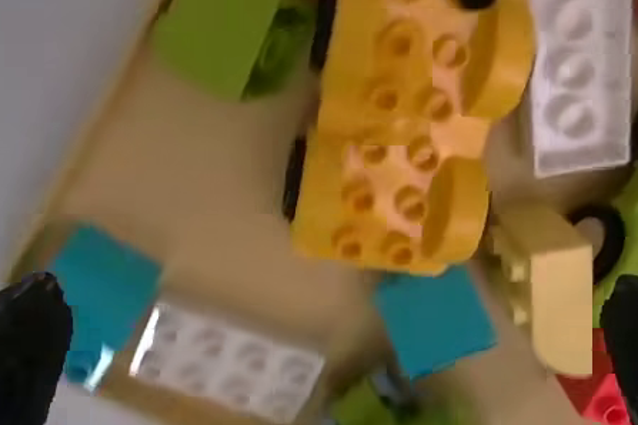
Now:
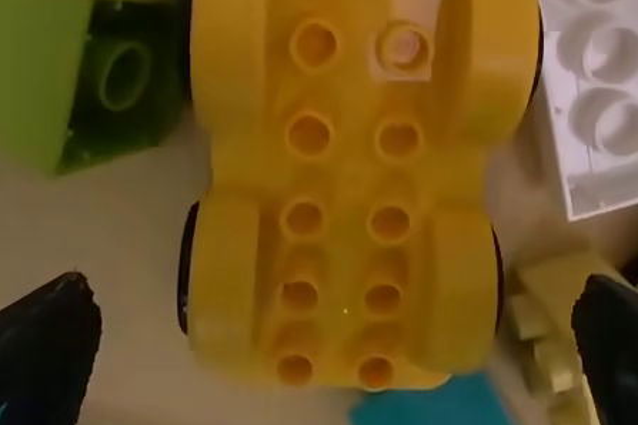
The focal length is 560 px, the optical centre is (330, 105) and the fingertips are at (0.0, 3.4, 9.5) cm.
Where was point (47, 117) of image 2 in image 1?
[236, 66]
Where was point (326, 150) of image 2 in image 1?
[393, 111]
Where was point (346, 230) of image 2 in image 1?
[398, 163]
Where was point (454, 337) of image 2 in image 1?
[455, 241]
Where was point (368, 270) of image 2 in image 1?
[408, 191]
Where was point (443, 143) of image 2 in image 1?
[465, 116]
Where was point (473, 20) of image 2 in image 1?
[496, 43]
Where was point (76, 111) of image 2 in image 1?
[254, 66]
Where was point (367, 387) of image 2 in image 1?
[396, 266]
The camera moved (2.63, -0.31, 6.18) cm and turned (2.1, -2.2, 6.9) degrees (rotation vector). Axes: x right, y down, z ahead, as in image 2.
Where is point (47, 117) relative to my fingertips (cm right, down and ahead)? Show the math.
Match in image 1: (236, 66)
Lens distortion: small
With the camera's turn undone = (236, 66) rotated by (-2.1, 2.2, -6.9) degrees = (255, 97)
Shift in x = 255 - 47 = 208 px
Pixels from centre = 255 - 330 = -75 px
Depth = (focal length * move right - pixels from centre * move ahead) / shift = (560 * 2.63 - (-75) * 6.18) / 208 = (1472.8 - (-463.5)) / 208 = 1936.3 / 208 = 9.3 cm
Right of the camera = (x - centre x) * depth / focal length = (47 - 330) * 9.3 / 560 = -4.7 cm
Down from the camera = (y - centre y) * depth / focal length = (117 - 105) * 9.3 / 560 = 0.2 cm
From the fingertips = (right, down, depth) - fingertips = (-4.7, 0.2, 9.3) - (0.0, 3.4, 9.5) = (-4.7, -3.2, -0.2) cm
If I closed now, would that point be between the fingertips? no
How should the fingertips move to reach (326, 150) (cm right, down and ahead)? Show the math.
Match in image 1: (393, 111)
Lens distortion: small
With the camera's turn undone = (393, 111) rotated by (-2.1, 2.2, -6.9) degrees = (416, 123)
Shift in x = 416 - 326 = 90 px
Pixels from centre = 416 - 330 = 86 px
Depth = (focal length * move right - pixels from centre * move ahead) / shift = (560 * 2.63 - 86 * 6.18) / 90 = (1472.8 - 531.48) / 90 = 941.32 / 90 = 10.5 cm
Right of the camera = (x - centre x) * depth / focal length = (326 - 330) * 10.5 / 560 = -0.1 cm
Down from the camera = (y - centre y) * depth / focal length = (150 - 105) * 10.5 / 560 = 0.8 cm
From the fingertips = (right, down, depth) - fingertips = (-0.1, 0.8, 10.5) - (0.0, 3.4, 9.5) = (-0.1, -2.6, 1.0) cm
If I closed now, would that point be between the fingertips? no
